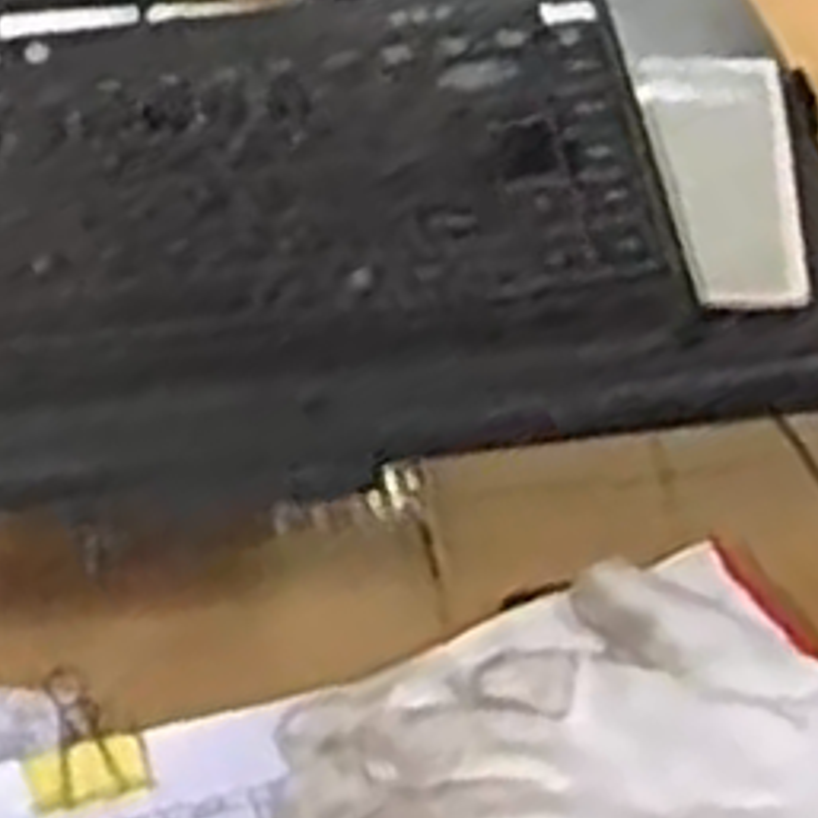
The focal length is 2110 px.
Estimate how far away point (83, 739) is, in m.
0.743
